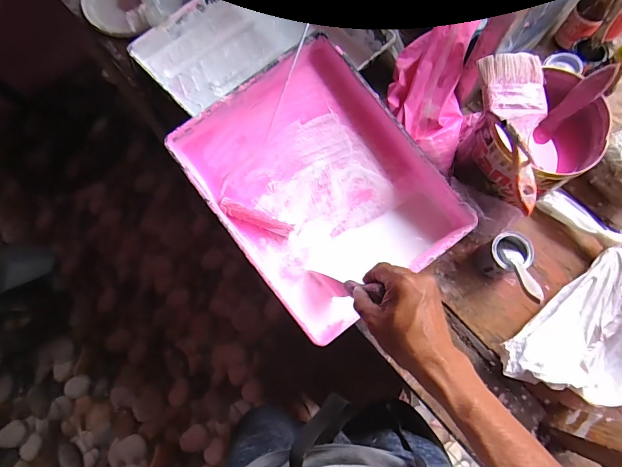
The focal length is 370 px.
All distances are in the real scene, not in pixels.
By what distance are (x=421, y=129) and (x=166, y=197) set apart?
1.090 meters

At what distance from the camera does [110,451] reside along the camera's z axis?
1200 mm

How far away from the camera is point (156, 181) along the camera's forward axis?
142.8 cm

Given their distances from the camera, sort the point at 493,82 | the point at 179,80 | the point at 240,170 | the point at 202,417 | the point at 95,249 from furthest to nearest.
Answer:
the point at 95,249 > the point at 202,417 > the point at 179,80 > the point at 240,170 > the point at 493,82

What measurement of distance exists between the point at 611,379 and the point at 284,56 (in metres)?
0.621

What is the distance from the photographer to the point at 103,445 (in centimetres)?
121.1

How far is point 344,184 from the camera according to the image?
553 millimetres

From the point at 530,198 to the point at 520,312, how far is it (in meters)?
0.211

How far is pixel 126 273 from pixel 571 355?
1.337m

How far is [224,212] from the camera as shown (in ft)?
1.715

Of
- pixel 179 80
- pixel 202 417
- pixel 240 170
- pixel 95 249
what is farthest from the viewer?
pixel 95 249

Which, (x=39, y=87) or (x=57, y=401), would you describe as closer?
(x=57, y=401)

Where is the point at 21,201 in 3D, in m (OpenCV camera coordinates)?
(-1.154, -0.128, 1.525)

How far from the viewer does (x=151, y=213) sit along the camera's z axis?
1.420 m

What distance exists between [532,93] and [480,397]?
1.198 feet

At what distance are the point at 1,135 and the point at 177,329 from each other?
100.2cm

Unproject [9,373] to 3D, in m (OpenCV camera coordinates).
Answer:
(-1.006, 0.468, 1.277)

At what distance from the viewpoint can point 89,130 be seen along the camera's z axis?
1576mm

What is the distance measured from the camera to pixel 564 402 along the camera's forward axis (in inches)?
19.94

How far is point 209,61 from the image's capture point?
2.142 feet

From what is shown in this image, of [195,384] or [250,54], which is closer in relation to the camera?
[250,54]

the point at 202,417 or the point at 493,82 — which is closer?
the point at 493,82

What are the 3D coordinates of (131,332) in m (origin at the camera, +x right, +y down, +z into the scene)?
(-0.616, 0.339, 1.304)
